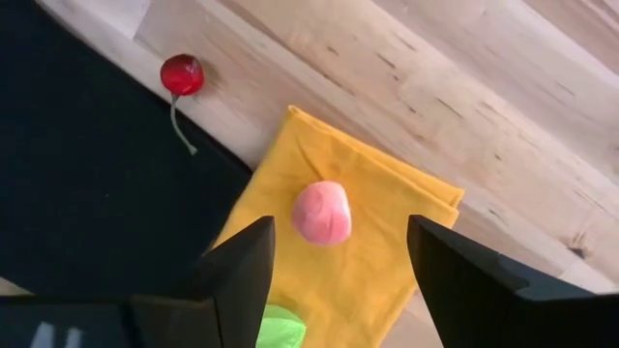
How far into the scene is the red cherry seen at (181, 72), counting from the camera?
16.1 centimeters.
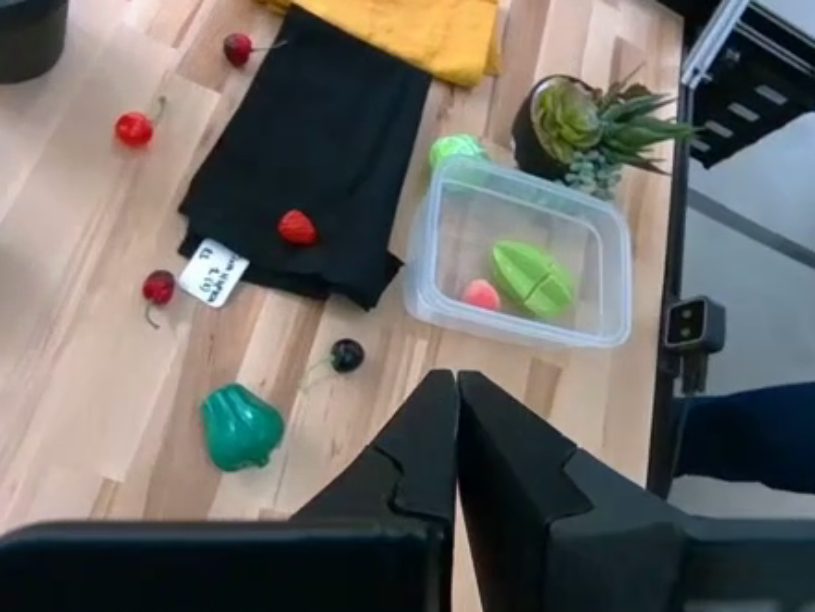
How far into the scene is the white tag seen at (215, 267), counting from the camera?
43.5 centimeters.
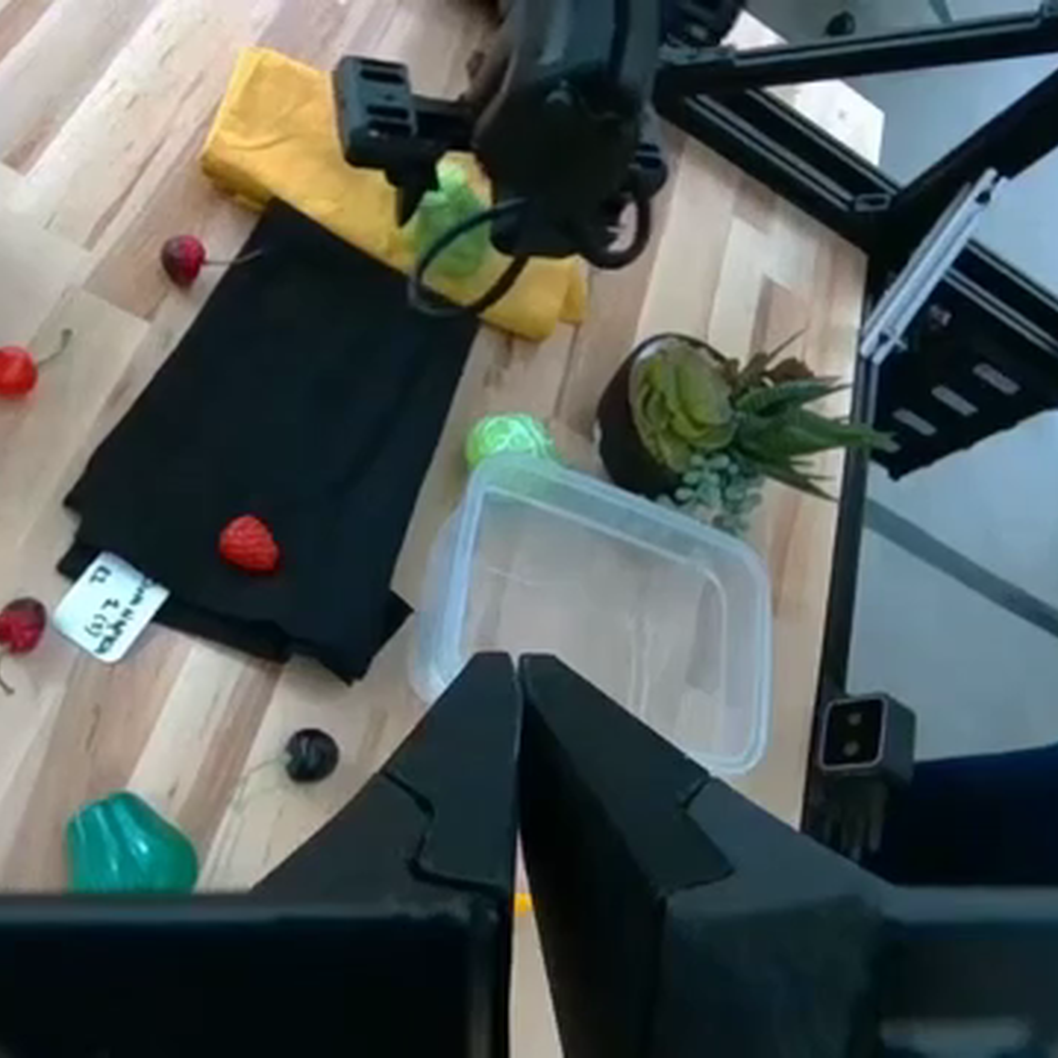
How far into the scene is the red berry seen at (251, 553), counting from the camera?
45.2 centimeters.
